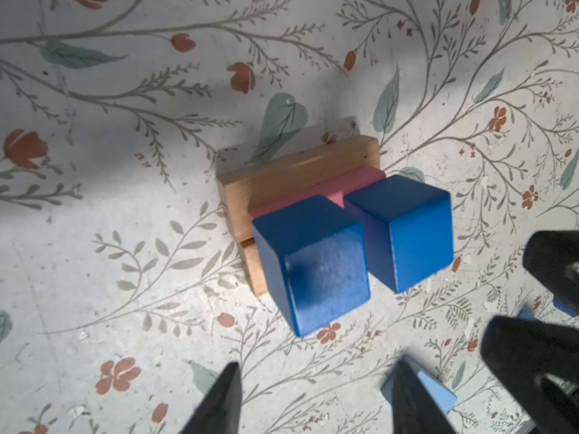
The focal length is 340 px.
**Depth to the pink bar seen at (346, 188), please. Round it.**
14 cm

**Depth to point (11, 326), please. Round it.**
14 cm

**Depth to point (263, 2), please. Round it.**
13 cm

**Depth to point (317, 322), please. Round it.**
11 cm

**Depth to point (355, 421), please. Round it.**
24 cm

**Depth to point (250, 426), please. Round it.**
20 cm

